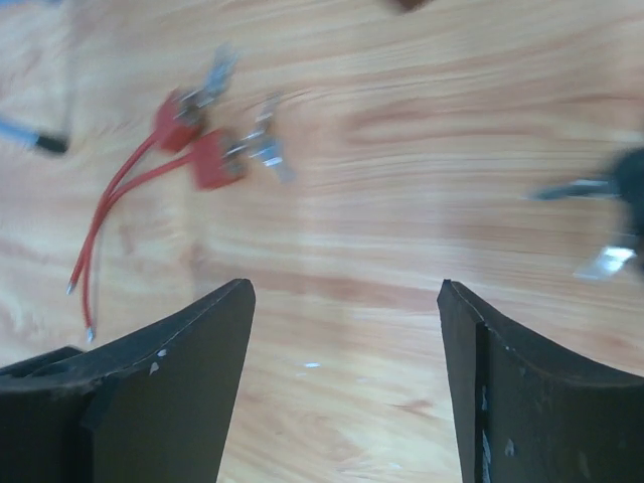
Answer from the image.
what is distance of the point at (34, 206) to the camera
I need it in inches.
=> I'd say 18.8 inches.
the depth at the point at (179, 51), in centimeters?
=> Somewhere near 31.6 centimeters.
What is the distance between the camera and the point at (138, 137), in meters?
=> Looks like 0.358 meters.
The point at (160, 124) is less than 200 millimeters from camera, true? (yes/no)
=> no
